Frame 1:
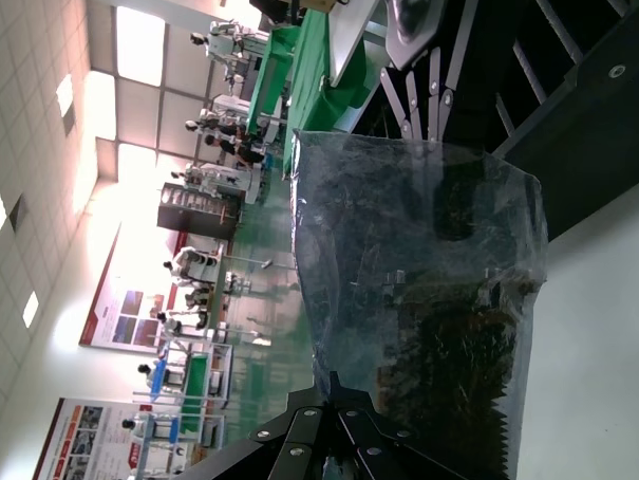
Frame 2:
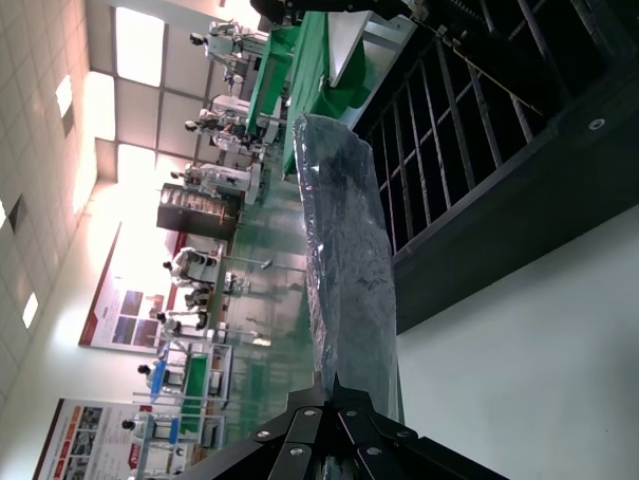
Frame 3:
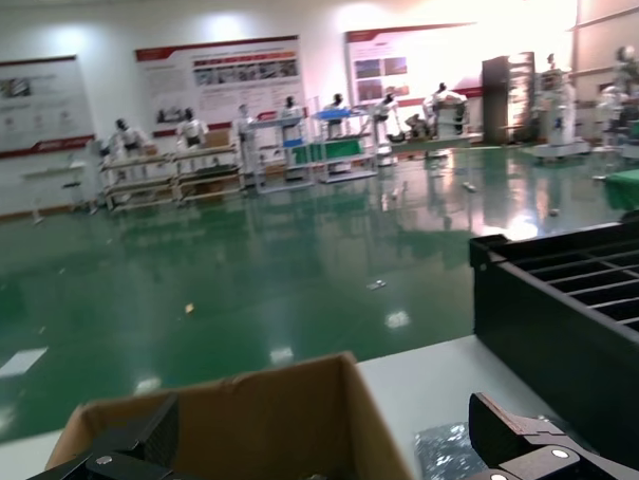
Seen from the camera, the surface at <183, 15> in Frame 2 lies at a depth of 20 feet.
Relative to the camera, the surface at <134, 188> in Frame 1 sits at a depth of 29 feet.
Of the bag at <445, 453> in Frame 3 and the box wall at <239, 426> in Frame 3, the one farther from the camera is the bag.
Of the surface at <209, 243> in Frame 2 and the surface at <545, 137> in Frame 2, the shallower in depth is the surface at <545, 137> in Frame 2.
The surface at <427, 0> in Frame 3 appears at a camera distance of 26 feet.
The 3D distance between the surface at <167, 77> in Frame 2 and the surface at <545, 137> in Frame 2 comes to 28 feet.
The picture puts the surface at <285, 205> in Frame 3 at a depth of 18 feet.
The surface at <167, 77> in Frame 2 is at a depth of 25 feet.
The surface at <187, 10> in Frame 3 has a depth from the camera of 23 feet.
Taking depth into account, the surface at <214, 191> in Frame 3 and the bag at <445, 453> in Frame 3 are 22 feet apart.
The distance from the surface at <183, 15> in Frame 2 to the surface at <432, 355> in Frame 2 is 23 feet.
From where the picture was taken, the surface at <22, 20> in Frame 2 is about 17 feet away.
